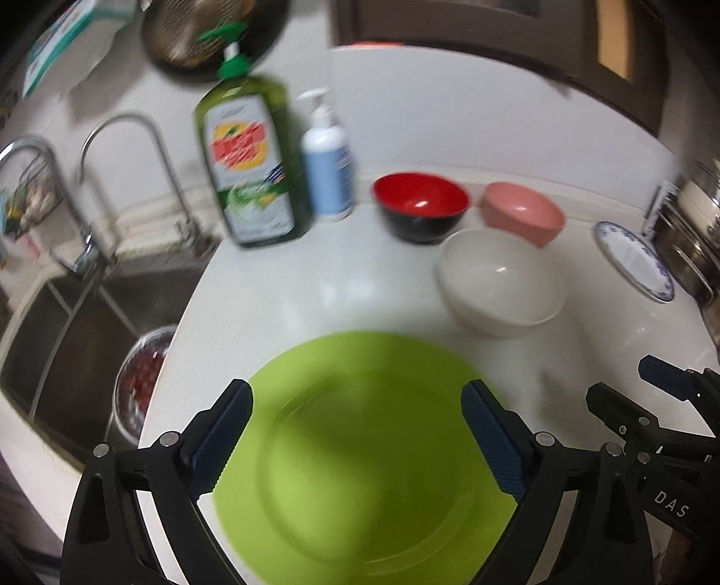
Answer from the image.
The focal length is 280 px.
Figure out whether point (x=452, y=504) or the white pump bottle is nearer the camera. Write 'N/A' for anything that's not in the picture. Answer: point (x=452, y=504)
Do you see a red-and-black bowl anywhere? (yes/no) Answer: yes
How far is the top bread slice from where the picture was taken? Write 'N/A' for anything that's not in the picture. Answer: N/A
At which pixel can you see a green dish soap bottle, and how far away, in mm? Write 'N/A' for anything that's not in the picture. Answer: (x=245, y=158), 249 millimetres
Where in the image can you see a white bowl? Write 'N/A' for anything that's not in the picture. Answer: (x=500, y=284)
